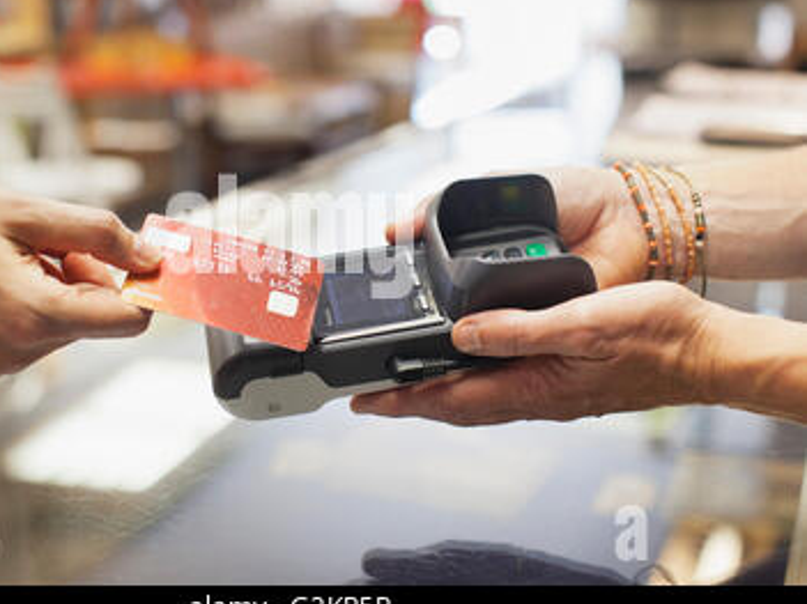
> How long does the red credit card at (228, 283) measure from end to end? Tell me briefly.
It measures roughly 80 millimetres.
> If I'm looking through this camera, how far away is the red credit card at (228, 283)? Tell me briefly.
The depth is 682 millimetres.
